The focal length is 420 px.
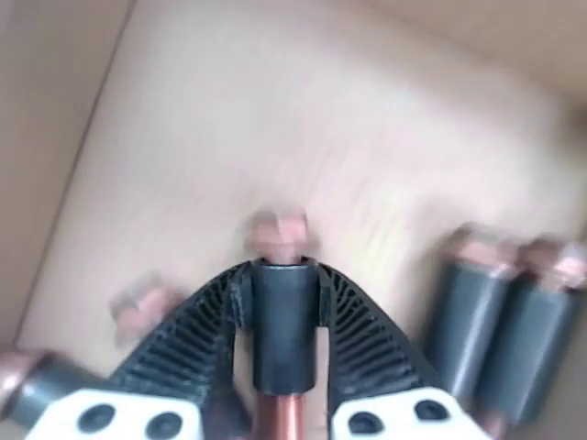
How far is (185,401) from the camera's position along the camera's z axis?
84mm

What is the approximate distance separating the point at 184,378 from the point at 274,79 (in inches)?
4.15

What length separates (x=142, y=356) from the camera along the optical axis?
0.305ft

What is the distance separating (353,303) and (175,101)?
0.097m

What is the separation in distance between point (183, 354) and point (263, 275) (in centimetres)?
3.7

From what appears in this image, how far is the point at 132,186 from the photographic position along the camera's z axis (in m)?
0.157

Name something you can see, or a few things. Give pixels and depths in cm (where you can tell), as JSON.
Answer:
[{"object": "box floor", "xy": [303, 119]}, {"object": "dark sleeve", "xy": [285, 316], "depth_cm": 12.5}, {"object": "copper bolt shank", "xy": [280, 417], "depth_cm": 13.0}]

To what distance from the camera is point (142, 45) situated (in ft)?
0.492

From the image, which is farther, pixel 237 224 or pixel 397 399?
pixel 237 224

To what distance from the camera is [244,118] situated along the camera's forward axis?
153mm

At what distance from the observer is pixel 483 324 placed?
145mm

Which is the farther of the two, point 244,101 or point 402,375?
point 244,101

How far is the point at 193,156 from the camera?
0.510 ft

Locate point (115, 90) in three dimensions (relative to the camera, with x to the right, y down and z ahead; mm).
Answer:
(-64, -45, 152)

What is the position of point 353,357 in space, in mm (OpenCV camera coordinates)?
(14, 33, 95)

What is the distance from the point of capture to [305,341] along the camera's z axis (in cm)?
12.8

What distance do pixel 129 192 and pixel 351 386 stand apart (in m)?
0.111
